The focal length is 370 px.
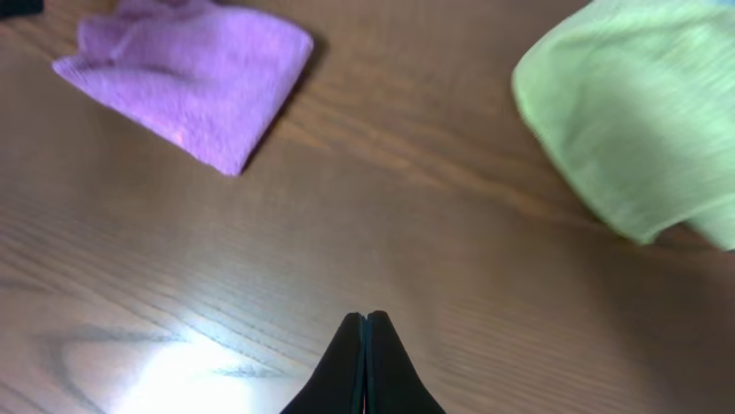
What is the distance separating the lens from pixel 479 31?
34.5 centimetres

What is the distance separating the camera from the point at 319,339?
11.32 inches

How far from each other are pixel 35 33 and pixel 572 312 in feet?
1.727

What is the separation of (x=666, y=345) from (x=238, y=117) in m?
0.380

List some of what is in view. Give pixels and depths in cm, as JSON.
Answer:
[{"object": "cloth", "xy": [188, 75], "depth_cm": 28.8}]

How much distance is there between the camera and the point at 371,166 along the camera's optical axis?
31.6 centimetres

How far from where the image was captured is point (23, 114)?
0.321 metres

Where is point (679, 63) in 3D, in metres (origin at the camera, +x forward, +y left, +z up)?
(0.296, -0.253, 0.113)

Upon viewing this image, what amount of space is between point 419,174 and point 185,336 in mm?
227

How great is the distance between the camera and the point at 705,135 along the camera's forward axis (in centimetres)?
27.5

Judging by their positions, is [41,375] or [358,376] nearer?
[358,376]

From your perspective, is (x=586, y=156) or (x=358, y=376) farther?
(x=586, y=156)

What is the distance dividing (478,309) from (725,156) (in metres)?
0.210

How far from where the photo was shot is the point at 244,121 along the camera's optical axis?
290mm

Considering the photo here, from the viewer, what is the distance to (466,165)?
1.043 feet

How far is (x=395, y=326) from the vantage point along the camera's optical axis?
290mm

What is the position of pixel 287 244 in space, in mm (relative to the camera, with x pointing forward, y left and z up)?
(302, 62, -31)
